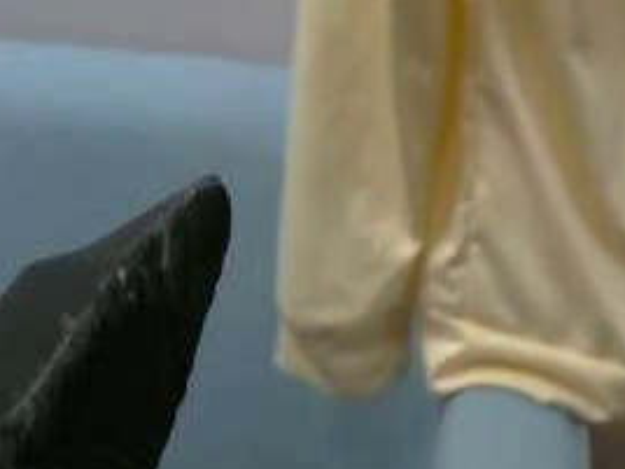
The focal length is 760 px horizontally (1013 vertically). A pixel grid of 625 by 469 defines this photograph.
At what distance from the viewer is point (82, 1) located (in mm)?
820

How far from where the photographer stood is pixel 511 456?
1.554 feet

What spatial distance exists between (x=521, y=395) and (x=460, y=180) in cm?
11.8

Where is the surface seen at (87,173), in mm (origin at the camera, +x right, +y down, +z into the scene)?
(-197, -42, 746)

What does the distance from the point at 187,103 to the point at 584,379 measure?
1.382 ft

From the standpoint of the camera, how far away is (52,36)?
0.834 m

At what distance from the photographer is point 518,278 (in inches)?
20.01

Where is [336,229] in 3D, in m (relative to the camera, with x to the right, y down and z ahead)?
(0.018, -0.003, 0.526)

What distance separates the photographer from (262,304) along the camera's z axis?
0.720m

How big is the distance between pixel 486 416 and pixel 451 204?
0.111m

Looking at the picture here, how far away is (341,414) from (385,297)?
0.692 ft

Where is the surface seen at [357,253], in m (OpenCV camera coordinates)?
(0.032, 0.009, 0.528)

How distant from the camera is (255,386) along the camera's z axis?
738 millimetres

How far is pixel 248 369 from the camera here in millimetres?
737

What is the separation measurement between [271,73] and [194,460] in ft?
0.936

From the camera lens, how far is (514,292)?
51.1 centimetres

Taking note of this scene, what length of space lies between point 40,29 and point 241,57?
199 mm

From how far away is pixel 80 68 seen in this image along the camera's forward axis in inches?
30.70
